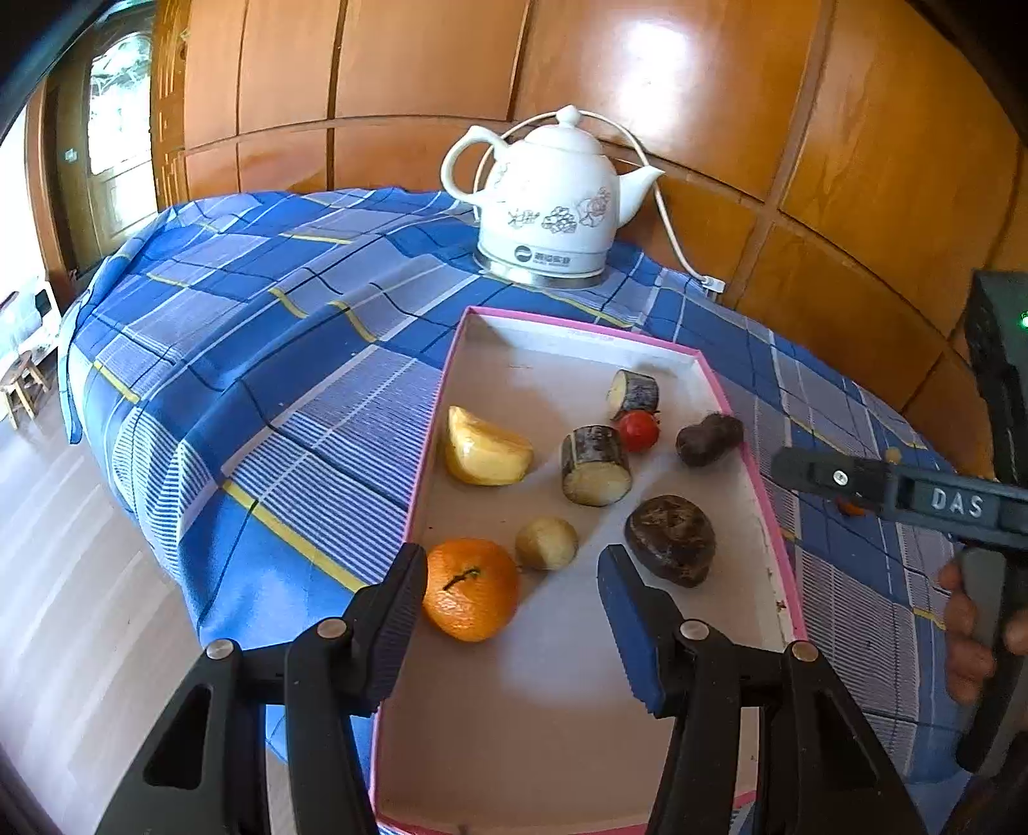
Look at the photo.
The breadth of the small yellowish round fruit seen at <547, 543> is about 1.1 inches.
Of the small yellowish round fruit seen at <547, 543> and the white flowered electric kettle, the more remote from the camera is the white flowered electric kettle.
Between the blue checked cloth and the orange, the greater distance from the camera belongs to the blue checked cloth.
